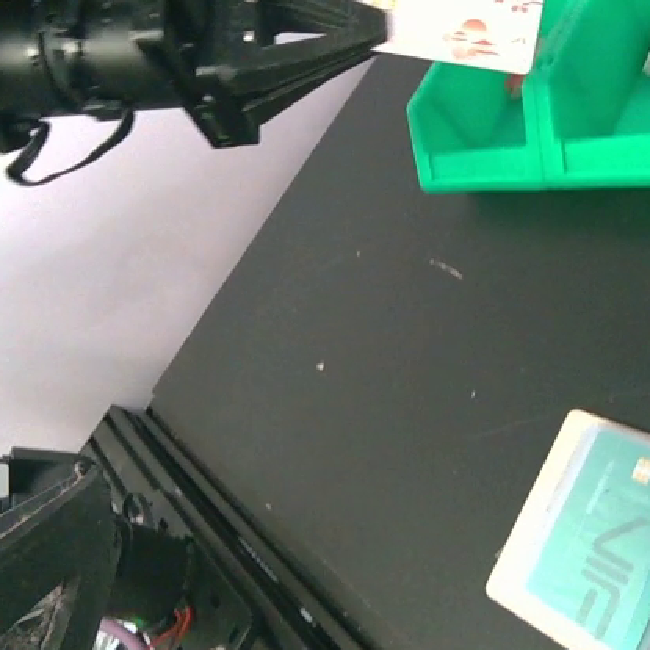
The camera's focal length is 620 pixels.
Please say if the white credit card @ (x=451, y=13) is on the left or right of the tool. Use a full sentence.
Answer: To center on the white credit card @ (x=451, y=13), the arm must translate right.
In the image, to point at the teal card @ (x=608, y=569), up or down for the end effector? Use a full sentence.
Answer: Aiming the end effector at the teal card @ (x=608, y=569) requires, in the camera image, a move down.
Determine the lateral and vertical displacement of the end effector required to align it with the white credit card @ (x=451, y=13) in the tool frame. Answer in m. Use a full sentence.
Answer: In the gripper's own frame, pointing the fingers straight at the white credit card @ (x=451, y=13) calls for a shift of 0.024 m to the right and 0.066 m up.
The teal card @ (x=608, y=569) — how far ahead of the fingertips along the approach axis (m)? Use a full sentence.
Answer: Projected onto the approach axis, the distance from the fingertips to the teal card @ (x=608, y=569) comes to 0.119 m.
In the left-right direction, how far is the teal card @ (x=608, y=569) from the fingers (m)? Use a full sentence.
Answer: The sideways correction needed to align the end effector with the teal card @ (x=608, y=569) is 0.094 m to the right.
